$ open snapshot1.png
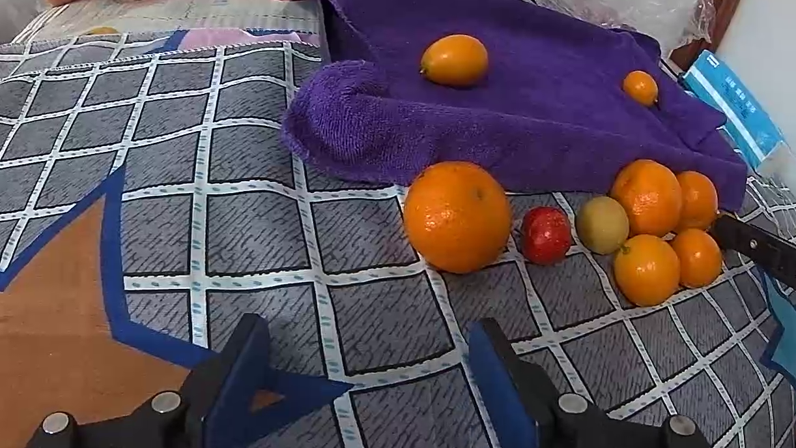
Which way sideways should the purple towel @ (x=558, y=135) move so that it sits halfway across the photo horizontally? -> Left
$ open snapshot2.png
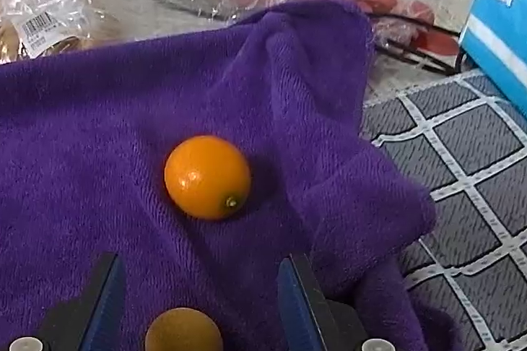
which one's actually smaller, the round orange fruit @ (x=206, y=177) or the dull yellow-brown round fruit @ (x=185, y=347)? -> The dull yellow-brown round fruit
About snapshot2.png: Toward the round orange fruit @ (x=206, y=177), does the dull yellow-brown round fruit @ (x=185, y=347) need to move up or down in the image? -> Up
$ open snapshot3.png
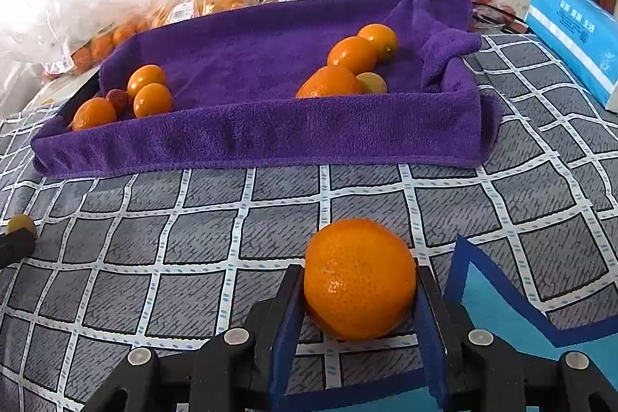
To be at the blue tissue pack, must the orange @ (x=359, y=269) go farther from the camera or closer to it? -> Farther
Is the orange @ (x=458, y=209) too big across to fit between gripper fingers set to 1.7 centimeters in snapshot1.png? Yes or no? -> Yes
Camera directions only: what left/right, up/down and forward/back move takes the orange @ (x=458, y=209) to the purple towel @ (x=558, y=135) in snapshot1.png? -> Right 5.6 centimeters, up 3.5 centimeters, forward 3.3 centimeters
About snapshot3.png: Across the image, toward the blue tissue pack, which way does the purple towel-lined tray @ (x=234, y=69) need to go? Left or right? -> Right
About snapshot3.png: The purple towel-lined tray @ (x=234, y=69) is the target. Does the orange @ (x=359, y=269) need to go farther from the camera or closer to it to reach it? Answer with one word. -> Farther
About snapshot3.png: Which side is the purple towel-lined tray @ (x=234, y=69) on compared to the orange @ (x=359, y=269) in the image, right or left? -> Left
